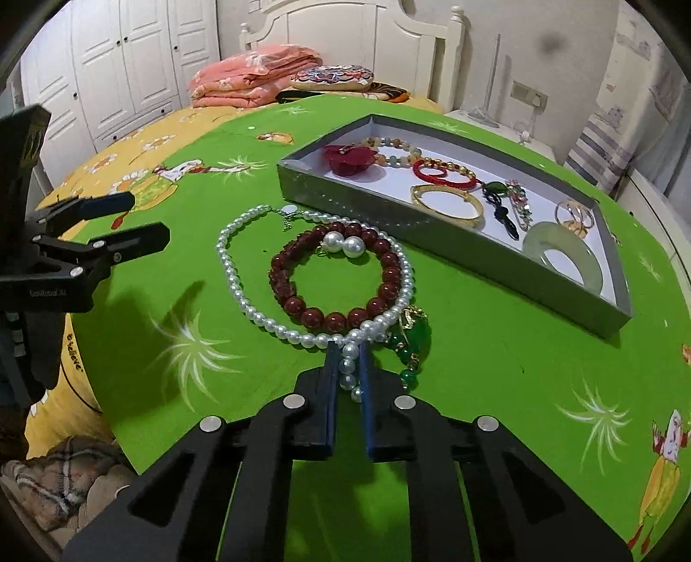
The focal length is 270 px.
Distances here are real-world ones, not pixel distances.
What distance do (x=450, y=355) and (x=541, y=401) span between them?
0.210 feet

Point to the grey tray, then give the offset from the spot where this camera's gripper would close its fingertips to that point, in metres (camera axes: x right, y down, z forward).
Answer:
[454, 250], offset (0.067, -0.059, 0.031)

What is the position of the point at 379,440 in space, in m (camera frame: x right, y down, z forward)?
(0.009, 0.044, 0.066)

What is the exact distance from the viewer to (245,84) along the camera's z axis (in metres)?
0.959

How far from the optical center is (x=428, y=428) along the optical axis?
0.065m

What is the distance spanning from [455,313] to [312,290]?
8.5cm

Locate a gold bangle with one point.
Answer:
[447, 202]

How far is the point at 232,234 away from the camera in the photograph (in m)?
0.188

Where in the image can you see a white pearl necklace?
[233,276]

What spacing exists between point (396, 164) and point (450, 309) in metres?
0.165

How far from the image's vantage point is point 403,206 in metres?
0.157

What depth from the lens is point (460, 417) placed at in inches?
4.29

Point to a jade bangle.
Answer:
(569, 251)

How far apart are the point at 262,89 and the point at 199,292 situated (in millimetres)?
1312

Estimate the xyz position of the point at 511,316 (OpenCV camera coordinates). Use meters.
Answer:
(0.103, 0.019, 0.143)

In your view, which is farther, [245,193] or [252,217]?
[245,193]

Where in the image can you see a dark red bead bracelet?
[332,320]

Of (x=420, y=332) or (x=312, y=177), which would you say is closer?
(x=420, y=332)

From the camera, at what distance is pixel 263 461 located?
5.3cm

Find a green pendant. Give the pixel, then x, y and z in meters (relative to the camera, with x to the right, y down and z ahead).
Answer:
(416, 337), at (0.034, 0.025, 0.125)

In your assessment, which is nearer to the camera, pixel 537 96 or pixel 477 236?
pixel 477 236

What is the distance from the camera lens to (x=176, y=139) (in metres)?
0.835

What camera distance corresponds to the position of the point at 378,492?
9.0 centimetres
